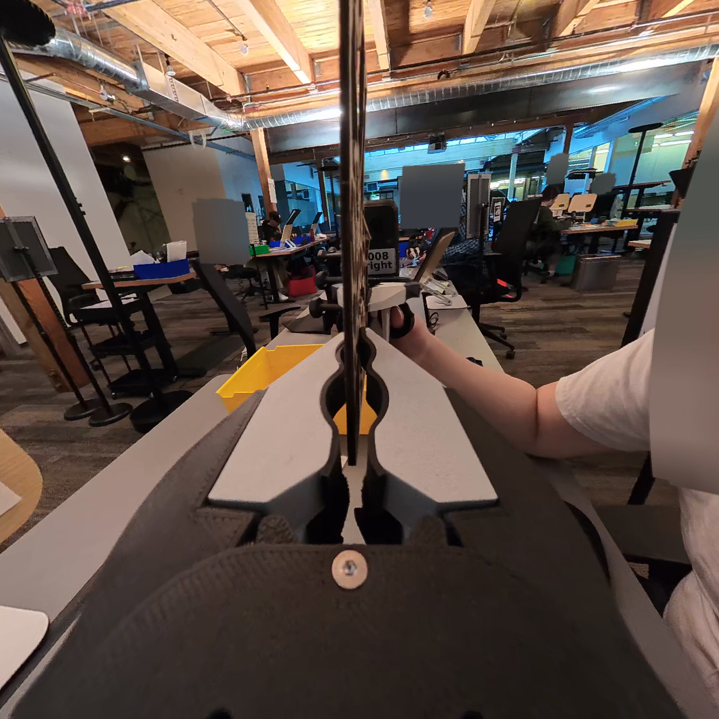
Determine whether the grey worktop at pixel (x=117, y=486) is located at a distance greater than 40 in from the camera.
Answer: Nope.
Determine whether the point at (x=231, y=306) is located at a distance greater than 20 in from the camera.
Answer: Yep.
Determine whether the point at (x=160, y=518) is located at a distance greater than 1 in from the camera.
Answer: Yep.
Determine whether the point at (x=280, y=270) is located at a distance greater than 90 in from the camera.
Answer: Yep.
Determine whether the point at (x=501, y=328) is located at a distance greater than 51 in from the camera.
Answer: Yep.
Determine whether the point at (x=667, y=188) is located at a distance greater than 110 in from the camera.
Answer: Yep.
